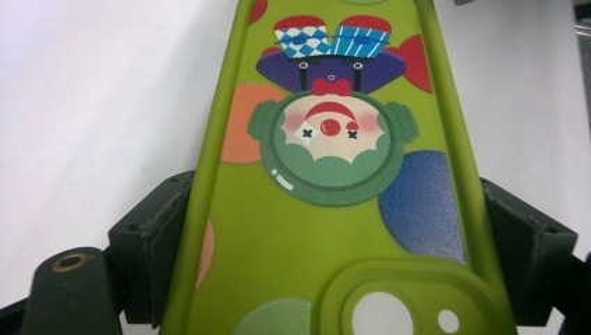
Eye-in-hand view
Relative to the spot at pixel (326, 261), the spot at pixel (46, 221) is further back by 10.0 cm.
Out of the spot at pixel (275, 286) and the spot at pixel (71, 122), the one further from the camera is the spot at pixel (71, 122).
The distance from the camera to the case at pixel (328, 231) is 6.7 cm.
